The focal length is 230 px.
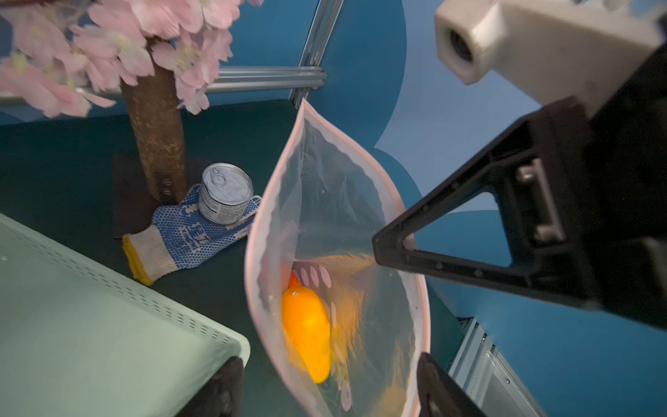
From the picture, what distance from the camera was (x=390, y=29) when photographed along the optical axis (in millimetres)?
435

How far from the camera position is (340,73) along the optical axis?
528 millimetres

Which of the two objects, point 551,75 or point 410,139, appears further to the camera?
point 410,139

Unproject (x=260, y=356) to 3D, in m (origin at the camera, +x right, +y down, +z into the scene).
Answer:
(-0.099, 0.173, 0.335)

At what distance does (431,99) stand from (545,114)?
420mm

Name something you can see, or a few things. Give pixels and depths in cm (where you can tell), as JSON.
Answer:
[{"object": "pale green plastic basket", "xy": [108, 324], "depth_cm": 27.7}, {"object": "dark green desk", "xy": [53, 173], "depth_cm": 31.6}, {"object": "mango", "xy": [306, 339]}, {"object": "knit glove", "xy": [180, 241], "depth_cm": 34.1}, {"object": "pink zipper strip", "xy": [258, 231]}, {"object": "metal can", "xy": [225, 194], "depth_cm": 34.2}]

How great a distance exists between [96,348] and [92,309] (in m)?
0.042

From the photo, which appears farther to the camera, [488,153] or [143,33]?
[143,33]

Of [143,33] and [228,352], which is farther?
[228,352]

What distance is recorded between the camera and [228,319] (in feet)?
1.106

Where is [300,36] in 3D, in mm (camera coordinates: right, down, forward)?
(-62, -381, 500)

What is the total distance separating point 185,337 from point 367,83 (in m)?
0.536

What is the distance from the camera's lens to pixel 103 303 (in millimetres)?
283

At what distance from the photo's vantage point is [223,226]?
37.8cm

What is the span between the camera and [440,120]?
440mm

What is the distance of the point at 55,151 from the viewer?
1.075ft

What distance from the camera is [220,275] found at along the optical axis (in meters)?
0.357

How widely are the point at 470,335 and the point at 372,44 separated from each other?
61.7 centimetres
